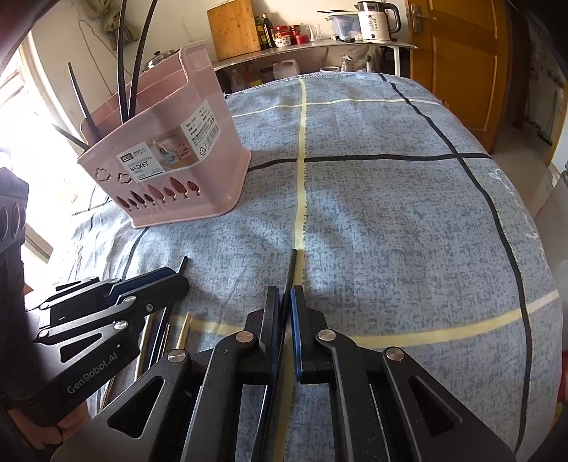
- pixel column 400, row 339/pixel column 384, row 215 farther from lens: Pixel column 384, row 215.
- distance from camera to pixel column 149, row 276: 5.3 inches.
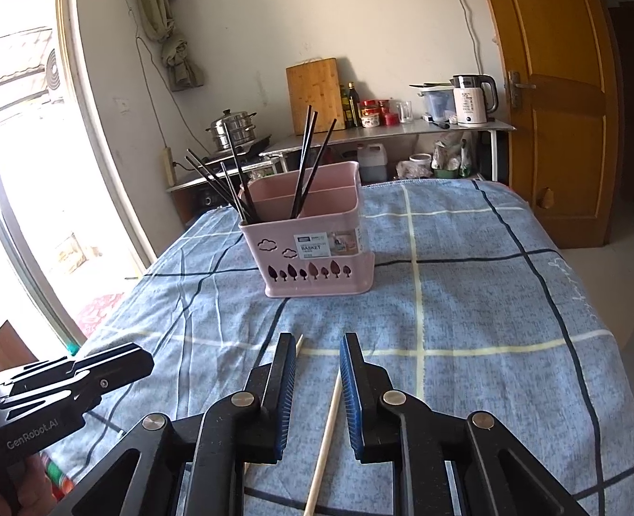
- pixel column 258, row 391/pixel column 530, row 305 farther from lens: Pixel column 530, row 305.
- distance from camera to pixel column 344, row 159: 63.1 inches.
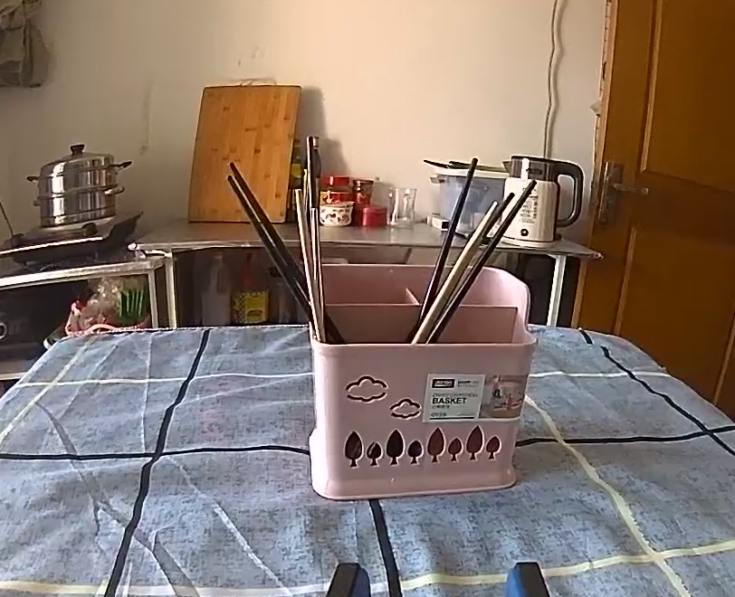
- pixel column 119, row 468/pixel column 367, row 10 farther from lens: Pixel column 367, row 10.
- distance from camera to pixel column 233, row 75: 65.0 inches.
